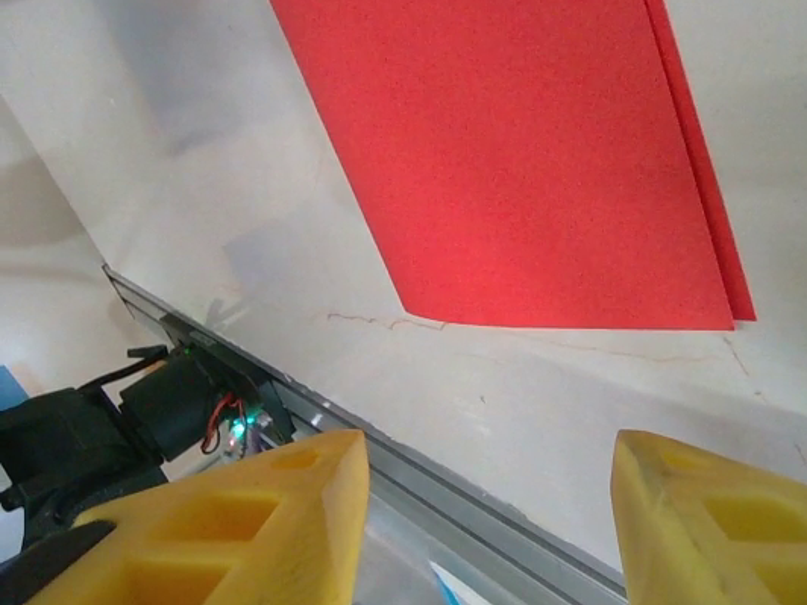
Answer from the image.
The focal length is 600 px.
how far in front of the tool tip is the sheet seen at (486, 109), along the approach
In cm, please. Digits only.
5.0
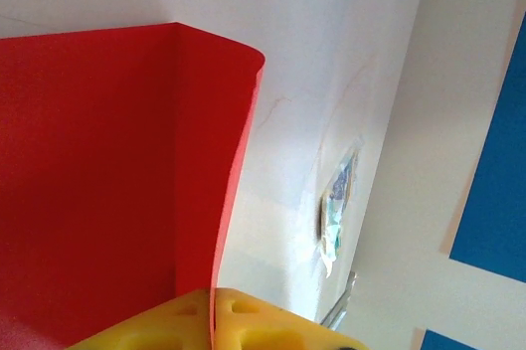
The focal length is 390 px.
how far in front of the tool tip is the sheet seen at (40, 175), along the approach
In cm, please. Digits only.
2.0
